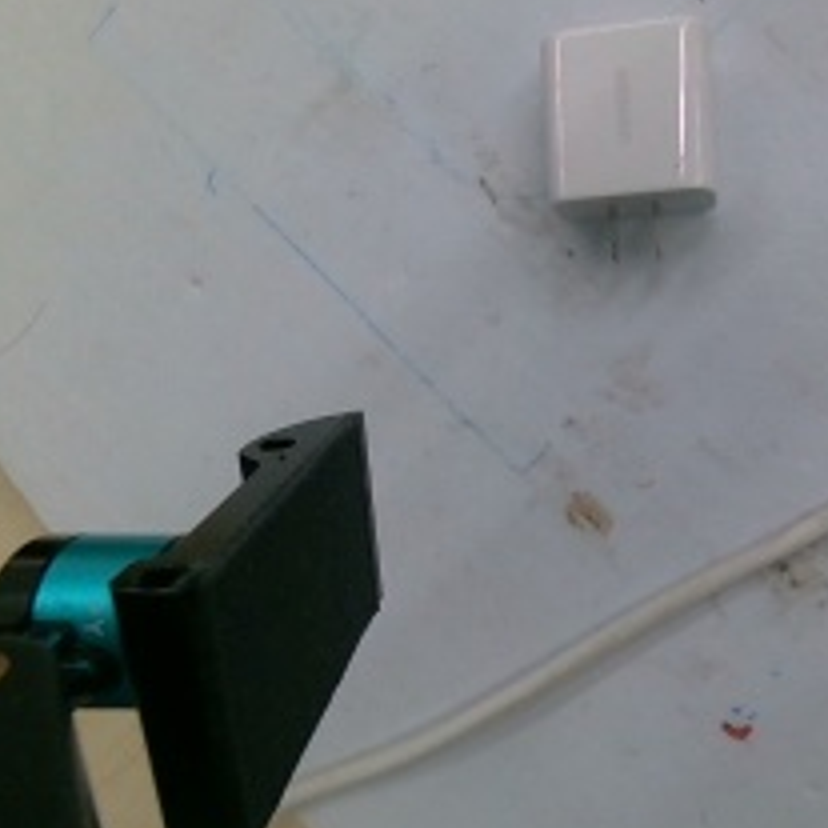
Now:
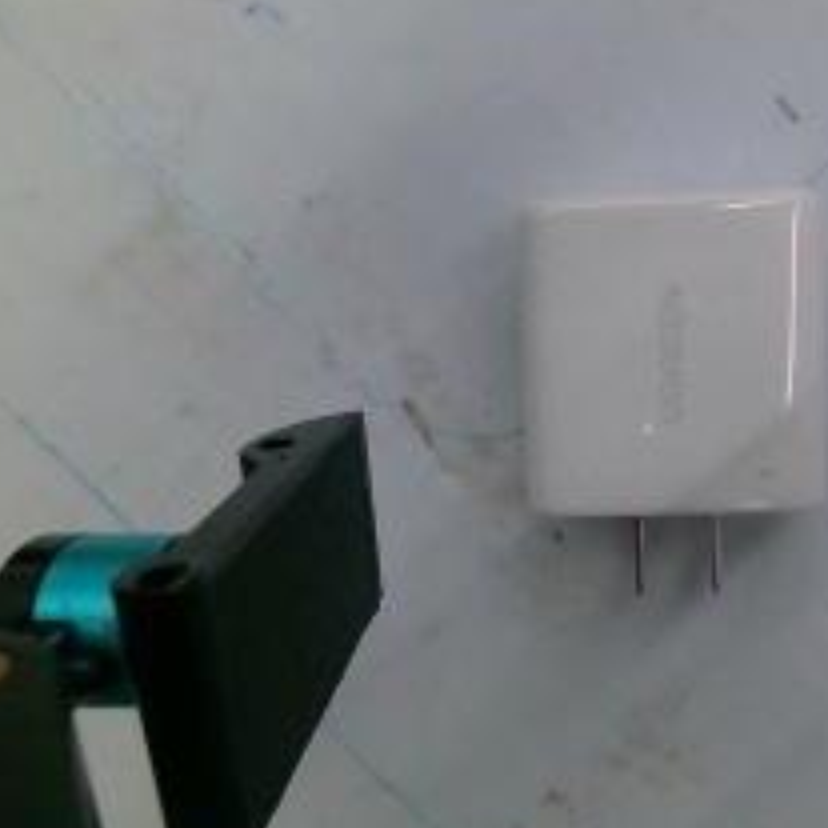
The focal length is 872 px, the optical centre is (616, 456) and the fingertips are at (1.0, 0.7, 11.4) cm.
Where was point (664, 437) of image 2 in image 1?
[619, 152]
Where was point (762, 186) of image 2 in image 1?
[667, 16]
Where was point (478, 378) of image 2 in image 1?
[522, 162]
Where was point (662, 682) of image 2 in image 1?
[636, 342]
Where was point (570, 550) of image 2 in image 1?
[578, 261]
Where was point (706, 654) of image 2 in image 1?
[662, 322]
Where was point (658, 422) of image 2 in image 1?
[616, 144]
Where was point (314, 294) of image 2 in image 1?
[427, 120]
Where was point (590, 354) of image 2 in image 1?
[579, 112]
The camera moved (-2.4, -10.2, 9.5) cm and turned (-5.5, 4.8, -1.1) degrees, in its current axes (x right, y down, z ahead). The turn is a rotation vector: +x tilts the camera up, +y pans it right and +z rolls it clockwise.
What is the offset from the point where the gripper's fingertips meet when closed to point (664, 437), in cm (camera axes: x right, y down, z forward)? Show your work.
Same point in image 1: (619, 152)
Lens distortion: small
Without the rotation = (619, 152) rotated by (5.5, -4.8, 1.1) degrees = (551, 53)
Shift in y = 53 - 437 = -384 px
Pixels from centre = 53 - 456 = -403 px
Depth = (focal length * move down - pixels from centre * move ahead) / shift = (872 * (-10.2) - (-403) * 9.5) / (-384) = (-8894.4 - (-3828.5)) / (-384) = -5065.9 / (-384) = 13.2 cm
Right of the camera = (x - centre x) * depth / focal length = (664 - 616) * 13.2 / 872 = 0.7 cm
Down from the camera = (y - centre y) * depth / focal length = (437 - 456) * 13.2 / 872 = -0.3 cm
From the fingertips = (right, down, depth) - fingertips = (0.7, -0.3, 13.2) - (1.0, 0.7, 11.4) = (-0.3, -1.0, 1.8) cm
Between the fingers? no
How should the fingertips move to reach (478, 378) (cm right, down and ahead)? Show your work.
Same point in image 1: (522, 162)
Lens distortion: small
Without the rotation = (522, 162) rotated by (5.5, -4.8, 1.1) degrees = (449, 58)
Shift in y = 58 - 378 = -320 px
Pixels from centre = 58 - 456 = -398 px
Depth = (focal length * move down - pixels from centre * move ahead) / shift = (872 * (-10.2) - (-398) * 9.5) / (-320) = (-8894.4 - (-3781)) / (-320) = -5113.4 / (-320) = 16.0 cm
Right of the camera = (x - centre x) * depth / focal length = (478 - 616) * 16.0 / 872 = -2.5 cm
Down from the camera = (y - centre y) * depth / focal length = (378 - 456) * 16.0 / 872 = -1.4 cm
From the fingertips = (right, down, depth) - fingertips = (-2.5, -1.4, 16.0) - (1.0, 0.7, 11.4) = (-3.5, -2.1, 4.6) cm
Between the fingers? no
